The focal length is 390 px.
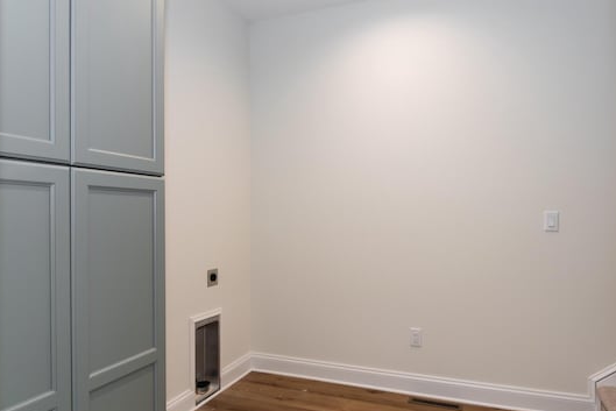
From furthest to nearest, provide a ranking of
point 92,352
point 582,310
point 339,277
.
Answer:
point 339,277 → point 582,310 → point 92,352

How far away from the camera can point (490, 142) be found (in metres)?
2.42

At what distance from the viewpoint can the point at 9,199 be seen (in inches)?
41.1

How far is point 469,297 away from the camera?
2.46m

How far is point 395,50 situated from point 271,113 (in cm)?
102

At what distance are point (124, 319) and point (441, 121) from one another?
2.14 metres

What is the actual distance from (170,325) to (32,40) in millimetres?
1627

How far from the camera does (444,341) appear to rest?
2.52m

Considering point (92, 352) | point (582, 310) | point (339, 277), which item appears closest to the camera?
point (92, 352)

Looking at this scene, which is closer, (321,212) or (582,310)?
(582,310)

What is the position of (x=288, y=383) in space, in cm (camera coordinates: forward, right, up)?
(277, -14, -128)

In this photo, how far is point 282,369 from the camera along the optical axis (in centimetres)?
293

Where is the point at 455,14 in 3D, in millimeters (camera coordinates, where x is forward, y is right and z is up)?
(2508, 967, 1244)

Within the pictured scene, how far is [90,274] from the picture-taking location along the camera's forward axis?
1.25 meters

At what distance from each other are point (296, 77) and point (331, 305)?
1725mm

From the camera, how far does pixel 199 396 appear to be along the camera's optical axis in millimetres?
2491

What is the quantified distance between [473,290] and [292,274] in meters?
1.28

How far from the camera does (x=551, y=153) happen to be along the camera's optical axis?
2.29 meters

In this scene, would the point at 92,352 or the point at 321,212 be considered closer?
the point at 92,352

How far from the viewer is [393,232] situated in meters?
2.66

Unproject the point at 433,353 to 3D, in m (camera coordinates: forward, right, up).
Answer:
(2.54, 0.84, -0.99)

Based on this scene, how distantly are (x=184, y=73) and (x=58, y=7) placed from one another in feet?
4.23

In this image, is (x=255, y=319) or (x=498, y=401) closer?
(x=498, y=401)
